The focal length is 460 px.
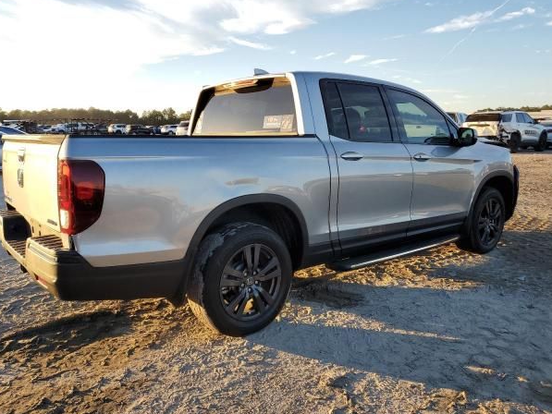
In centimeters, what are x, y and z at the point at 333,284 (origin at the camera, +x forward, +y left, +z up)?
(438, -55, -74)

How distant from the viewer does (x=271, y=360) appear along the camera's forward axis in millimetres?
2967

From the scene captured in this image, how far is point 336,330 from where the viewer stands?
133 inches

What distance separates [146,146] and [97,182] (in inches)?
14.2

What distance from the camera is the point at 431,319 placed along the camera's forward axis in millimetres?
3602

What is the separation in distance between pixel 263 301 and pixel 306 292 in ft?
2.93

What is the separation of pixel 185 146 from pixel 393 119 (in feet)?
7.61

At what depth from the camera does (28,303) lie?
12.5 ft

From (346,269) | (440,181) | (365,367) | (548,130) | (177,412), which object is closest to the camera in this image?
(177,412)

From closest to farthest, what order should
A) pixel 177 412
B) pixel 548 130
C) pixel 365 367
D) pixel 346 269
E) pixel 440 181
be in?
pixel 177 412, pixel 365 367, pixel 346 269, pixel 440 181, pixel 548 130

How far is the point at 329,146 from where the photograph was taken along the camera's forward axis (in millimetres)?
3678

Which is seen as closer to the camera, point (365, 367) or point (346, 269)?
point (365, 367)

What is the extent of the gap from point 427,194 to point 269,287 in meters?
2.04

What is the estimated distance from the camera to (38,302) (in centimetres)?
384

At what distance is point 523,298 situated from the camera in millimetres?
4006

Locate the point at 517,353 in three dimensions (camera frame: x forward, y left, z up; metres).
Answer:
(3.06, -1.60, -0.97)

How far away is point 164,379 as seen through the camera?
273 centimetres

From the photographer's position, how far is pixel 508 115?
19.7 metres

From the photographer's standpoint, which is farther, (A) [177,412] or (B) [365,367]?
(B) [365,367]

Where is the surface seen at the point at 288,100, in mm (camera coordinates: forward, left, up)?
(3883, -109, 900)

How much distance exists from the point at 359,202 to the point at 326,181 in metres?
0.44

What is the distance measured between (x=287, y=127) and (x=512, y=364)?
2382mm

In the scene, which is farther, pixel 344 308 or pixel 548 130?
pixel 548 130
